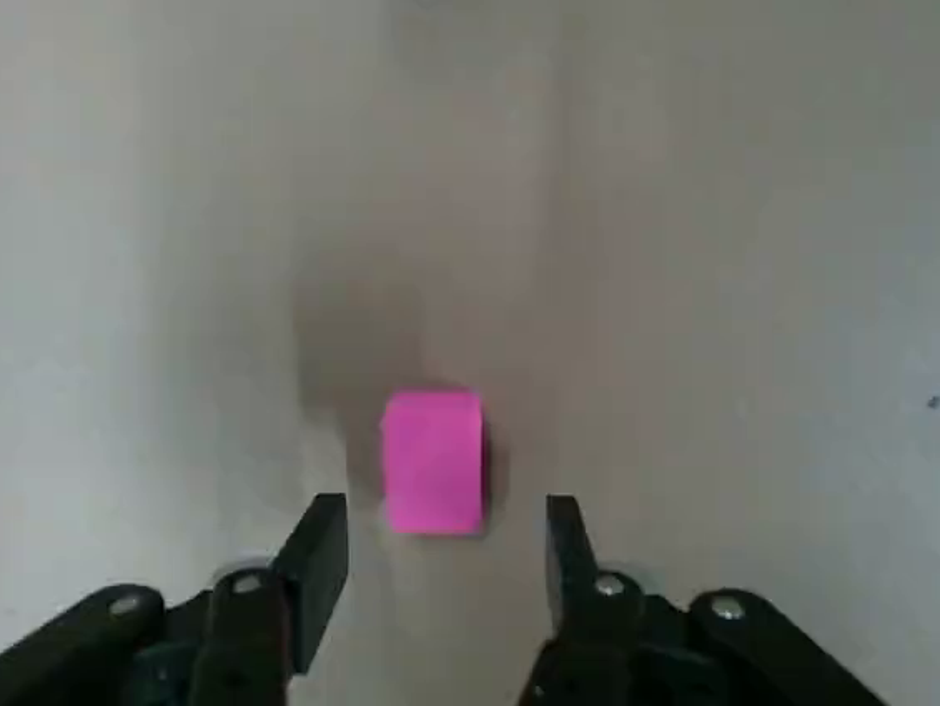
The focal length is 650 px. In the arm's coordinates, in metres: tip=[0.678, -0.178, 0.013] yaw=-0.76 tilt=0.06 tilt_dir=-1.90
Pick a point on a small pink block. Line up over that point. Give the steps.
Small pink block: at (433, 430)
Where the gripper would land: (448, 519)
Gap right in the picture: about -0.003 m
Gap up in the picture: about 0.023 m
Picture right, in the arm's axes = (cos(yaw), sin(yaw)) = (cos(-0.76), sin(-0.76)) = (0.725, -0.689)
Picture up, in the arm's axes = (-sin(yaw), cos(yaw)) = (0.689, 0.725)
Move = gap right * picture right + gap up * picture up = -0.003 * (0.725, -0.689) + 0.023 * (0.689, 0.725) = (0.014, 0.019) m
Goal = tip + move = (0.678, -0.178) + (0.014, 0.019) = (0.692, -0.159) m
Length of the move = sqrt(0.014^2 + 0.019^2) = 0.024 m
Lined up already (within 0.02 m)? 0.024 >= 0.02, so no
